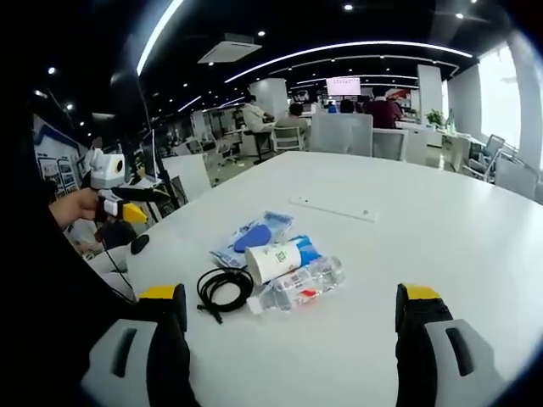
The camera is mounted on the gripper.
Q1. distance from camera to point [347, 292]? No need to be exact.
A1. 30 centimetres

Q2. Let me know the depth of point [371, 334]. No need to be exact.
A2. 22 centimetres

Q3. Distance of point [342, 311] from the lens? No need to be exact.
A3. 27 centimetres

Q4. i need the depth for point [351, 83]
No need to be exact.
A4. 249 centimetres

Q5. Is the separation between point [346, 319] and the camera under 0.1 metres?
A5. No

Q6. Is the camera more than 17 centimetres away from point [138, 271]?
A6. Yes

